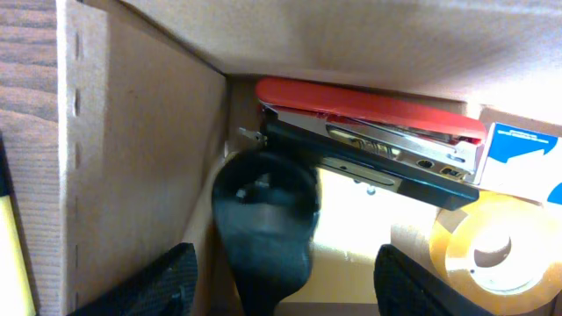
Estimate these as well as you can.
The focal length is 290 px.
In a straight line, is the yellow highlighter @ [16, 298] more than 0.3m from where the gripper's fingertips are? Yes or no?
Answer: no
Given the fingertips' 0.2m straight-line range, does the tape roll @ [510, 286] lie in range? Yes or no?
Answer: yes
